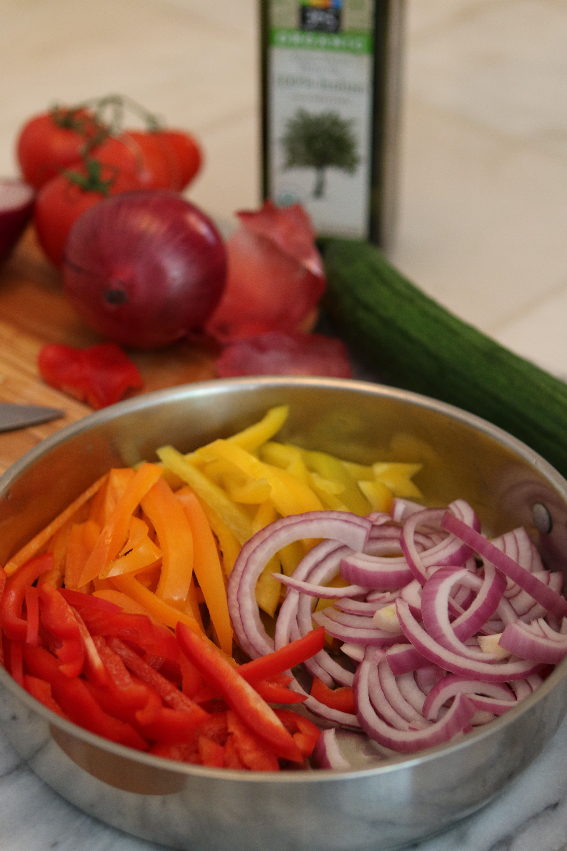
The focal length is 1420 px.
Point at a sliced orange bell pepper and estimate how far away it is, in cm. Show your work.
Pixel: (207, 568)
Edges: (187, 488), (229, 654)
Span in pixels = √((229 − 187)² + (654 − 488)²) = 171 px
Actual span ≈ 7.4 cm
Depth = focal length × actual span ÷ span in pixels = 1420 × 7.4 ÷ 171 = 61.5 cm
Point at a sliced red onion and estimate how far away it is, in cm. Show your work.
Pixel: (457, 659)
Edges: (398, 619), (532, 673)
Span in pixels = √((532 − 398)² + (673 − 619)²) = 144 px
Actual span ≈ 5.8 cm
Depth = focal length × actual span ÷ span in pixels = 1420 × 5.8 ÷ 144 = 57.2 cm
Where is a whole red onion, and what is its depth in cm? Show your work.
Pixel: (144, 268)
Edges: (65, 265), (224, 270)
Span in pixels = √((224 − 65)² + (270 − 265)²) = 159 px
Actual span ≈ 8.3 cm
Depth = focal length × actual span ÷ span in pixels = 1420 × 8.3 ÷ 159 = 74.1 cm
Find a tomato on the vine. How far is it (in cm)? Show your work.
Pixel: (73, 203)
Edges: (37, 235), (115, 168)
Span in pixels = √((115 − 37)² + (235 − 168)²) = 103 px
Actual span ≈ 5.8 cm
Depth = focal length × actual span ÷ span in pixels = 1420 × 5.8 ÷ 103 = 80.0 cm
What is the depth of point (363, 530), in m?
0.62
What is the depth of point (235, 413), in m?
0.69
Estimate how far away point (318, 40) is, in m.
0.81
